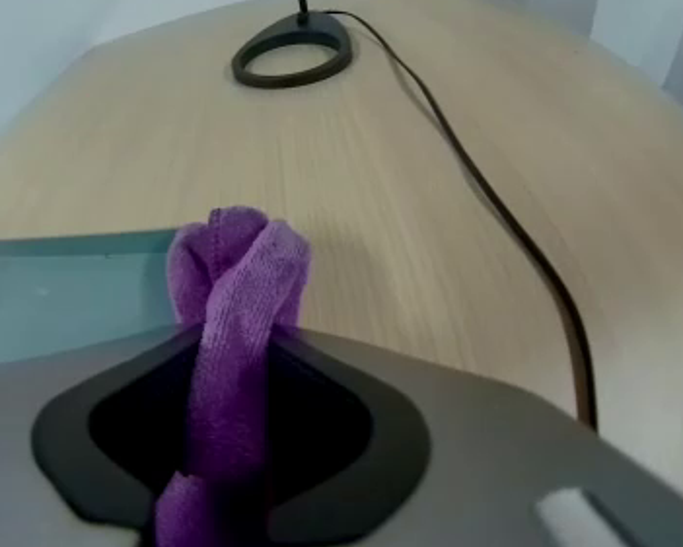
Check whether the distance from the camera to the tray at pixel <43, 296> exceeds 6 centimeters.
Yes

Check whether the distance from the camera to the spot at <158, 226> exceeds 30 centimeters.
No

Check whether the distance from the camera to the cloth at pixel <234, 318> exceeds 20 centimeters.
No

